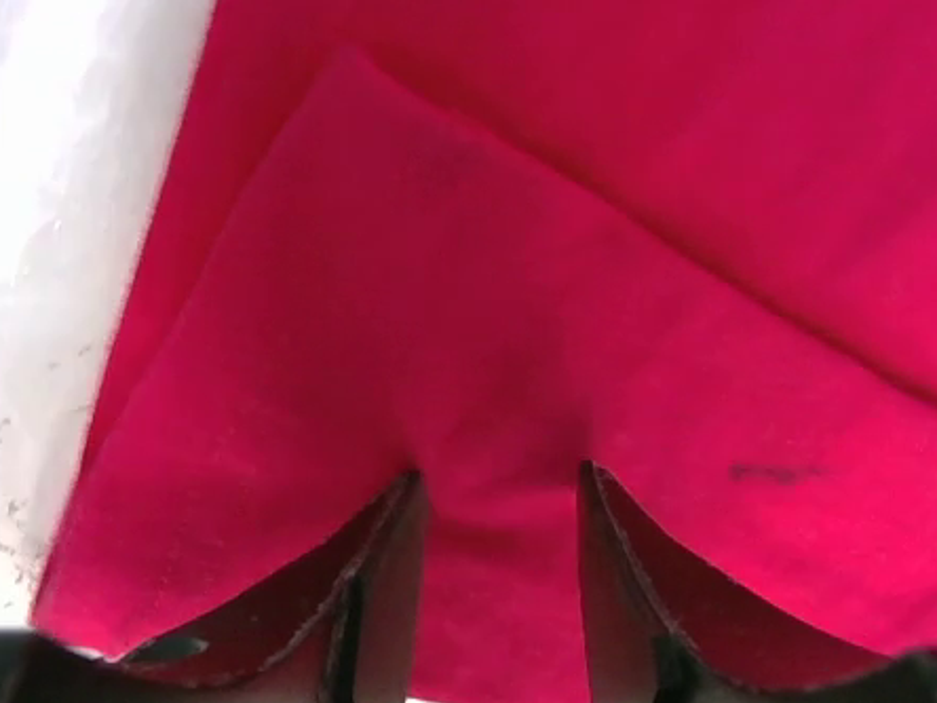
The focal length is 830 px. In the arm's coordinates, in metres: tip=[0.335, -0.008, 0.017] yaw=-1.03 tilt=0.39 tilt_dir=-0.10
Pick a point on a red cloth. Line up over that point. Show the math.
Red cloth: pixel (748, 193)
Going straight down, the gripper lands at: (488, 475)
Gap right in the image ≈ 0.043 m
Gap up in the image ≈ 0.051 m
Image right, in the arm's axes = (cos(yaw), sin(yaw)) = (cos(-1.03), sin(-1.03)) = (0.515, -0.857)
Image up, in the arm's axes = (-sin(yaw), cos(yaw)) = (0.857, 0.515)
Move = gap right × image right + gap up × image up = 0.043 × (0.515, -0.857) + 0.051 × (0.857, 0.515) = (0.066, -0.011) m
Goal = tip + move = (0.335, -0.008) + (0.066, -0.011) = (0.401, -0.019) m
Distance to move = √(0.066² + (-0.011)²) = 0.067 m
Lined up to begin with (within 0.02 m)? 0.067 ≥ 0.02, so no
